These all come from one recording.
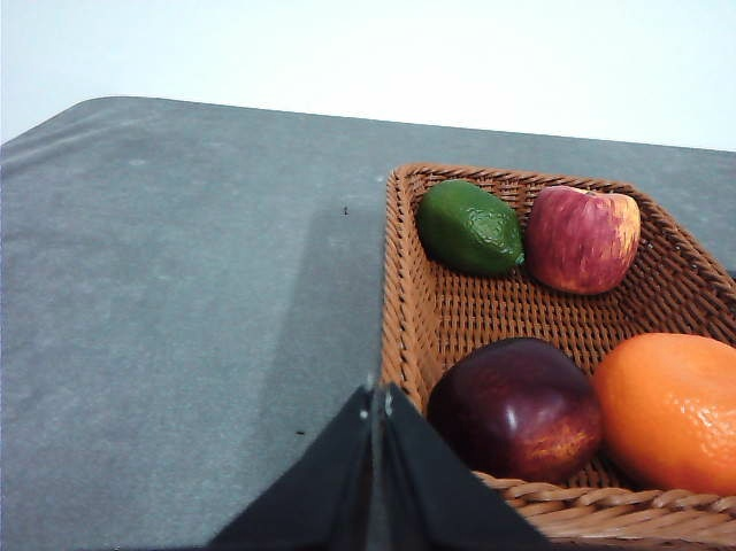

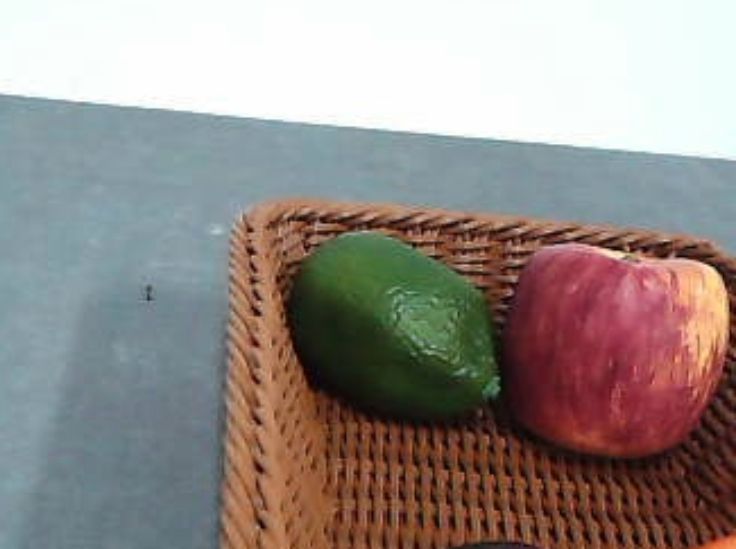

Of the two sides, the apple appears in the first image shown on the right.
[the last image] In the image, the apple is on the right.
